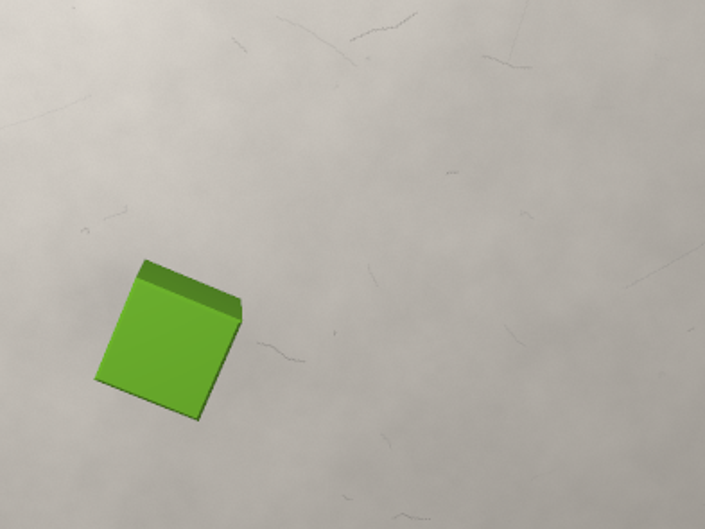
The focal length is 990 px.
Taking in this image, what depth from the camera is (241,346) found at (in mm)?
457

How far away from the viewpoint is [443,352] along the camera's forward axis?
0.47 metres

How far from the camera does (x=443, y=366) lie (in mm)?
471

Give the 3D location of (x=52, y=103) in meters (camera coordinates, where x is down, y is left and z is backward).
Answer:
(-0.071, 0.131, -0.428)

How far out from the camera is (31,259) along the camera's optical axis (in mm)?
438

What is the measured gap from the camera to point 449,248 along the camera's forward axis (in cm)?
46.1

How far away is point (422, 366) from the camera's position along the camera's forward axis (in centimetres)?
46.9

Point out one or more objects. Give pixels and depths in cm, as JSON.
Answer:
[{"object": "block", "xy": [171, 339], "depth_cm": 40.4}]

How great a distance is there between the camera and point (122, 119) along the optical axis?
0.43 metres

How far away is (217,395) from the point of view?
460 millimetres
